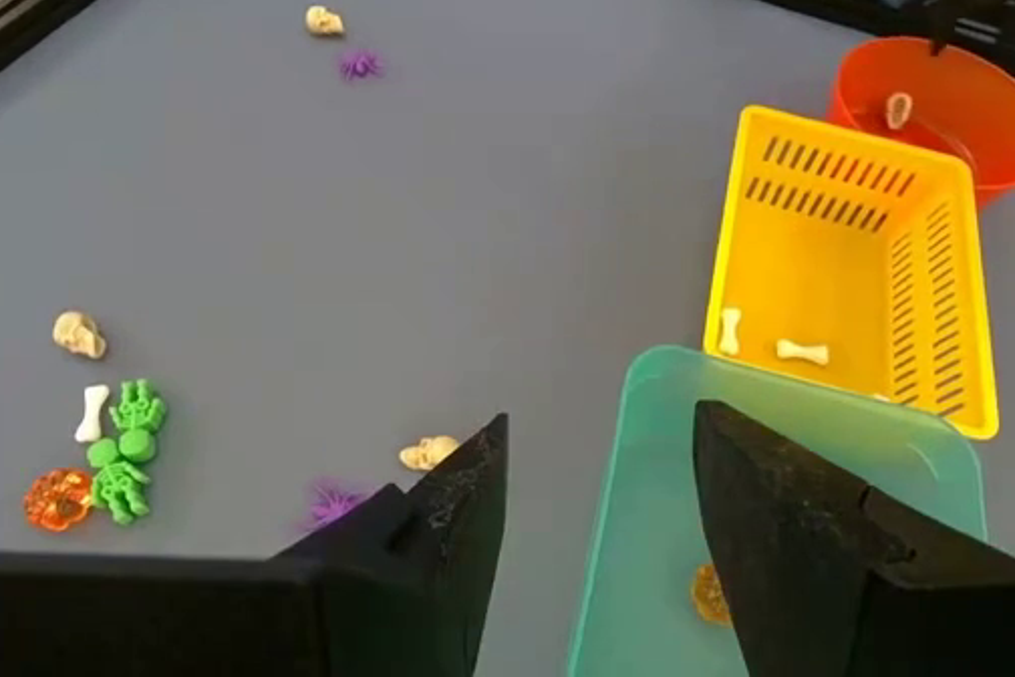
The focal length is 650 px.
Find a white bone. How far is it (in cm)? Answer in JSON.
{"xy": [97, 393], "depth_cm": 27.3}
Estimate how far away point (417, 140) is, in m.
0.370
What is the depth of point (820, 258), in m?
0.346
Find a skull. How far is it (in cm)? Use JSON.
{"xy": [79, 337], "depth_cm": 28.0}
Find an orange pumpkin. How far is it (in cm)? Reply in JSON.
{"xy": [57, 502], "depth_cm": 24.8}
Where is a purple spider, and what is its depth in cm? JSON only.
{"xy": [361, 63], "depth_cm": 39.8}
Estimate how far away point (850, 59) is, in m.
0.371
